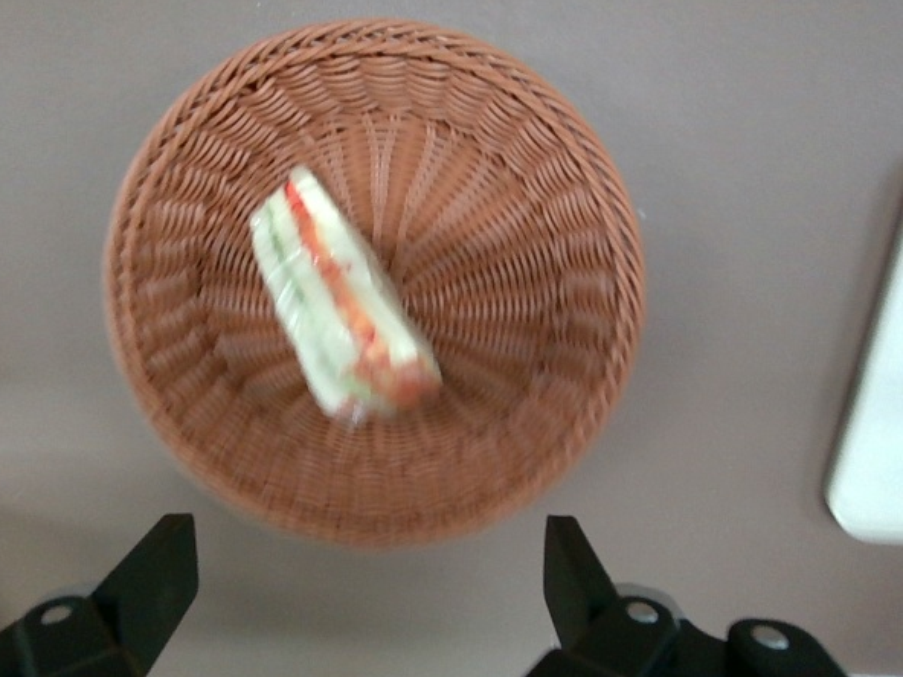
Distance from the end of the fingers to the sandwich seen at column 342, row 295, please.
The fingertips are 0.134 m from the sandwich seen at column 342, row 295.

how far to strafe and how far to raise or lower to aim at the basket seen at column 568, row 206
About 0.096 m right and 0.094 m up.

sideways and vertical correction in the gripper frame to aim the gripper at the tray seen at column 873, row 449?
The alignment correction needed for the tray seen at column 873, row 449 in the end effector's frame is 0.321 m right and 0.064 m down.

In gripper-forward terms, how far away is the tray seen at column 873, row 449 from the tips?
0.225 m.

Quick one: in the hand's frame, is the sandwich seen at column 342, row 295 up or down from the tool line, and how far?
The up/down offset of the sandwich seen at column 342, row 295 from the tool axis, in the tool frame, is 0.051 m up.

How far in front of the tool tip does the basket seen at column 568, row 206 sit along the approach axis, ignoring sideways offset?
That'd be 0.181 m.

